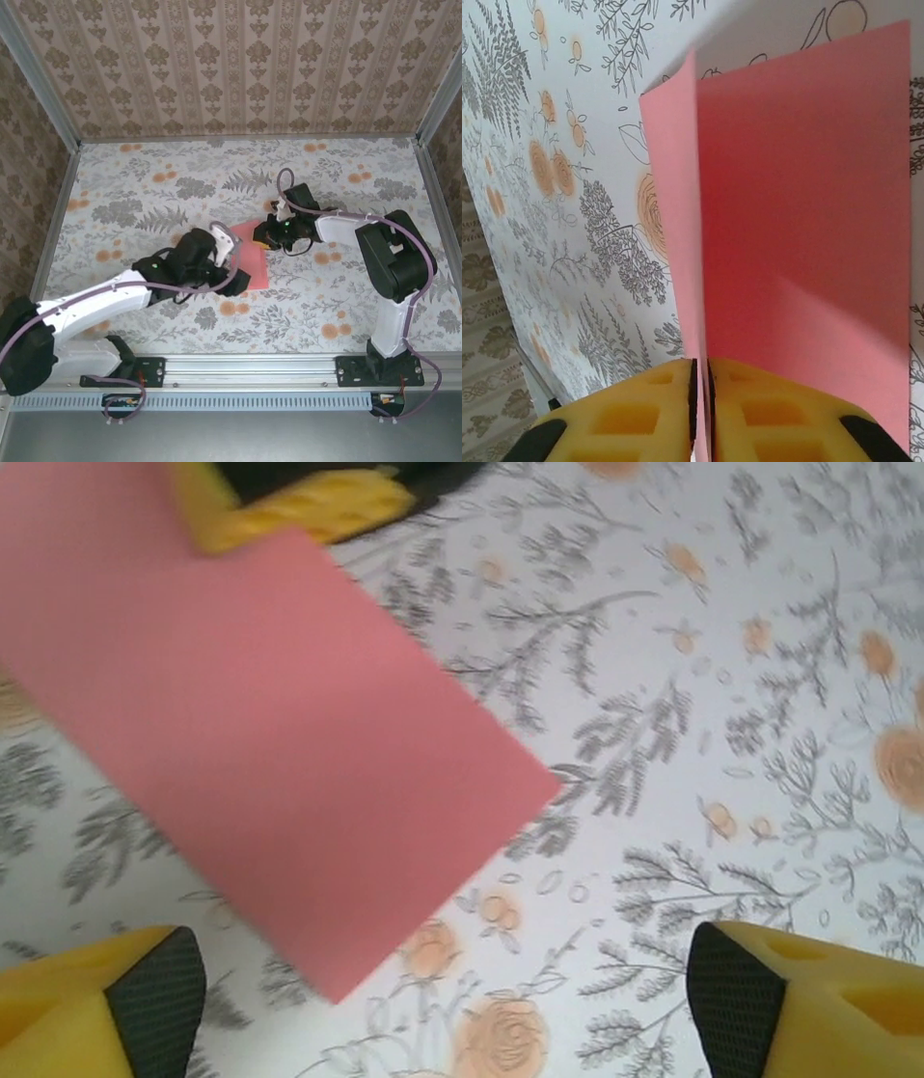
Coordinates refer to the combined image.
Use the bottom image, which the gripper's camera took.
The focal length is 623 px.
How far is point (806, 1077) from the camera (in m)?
0.066
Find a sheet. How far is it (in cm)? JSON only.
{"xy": [261, 749], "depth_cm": 20.1}
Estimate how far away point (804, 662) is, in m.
0.278
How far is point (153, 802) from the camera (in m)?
0.193
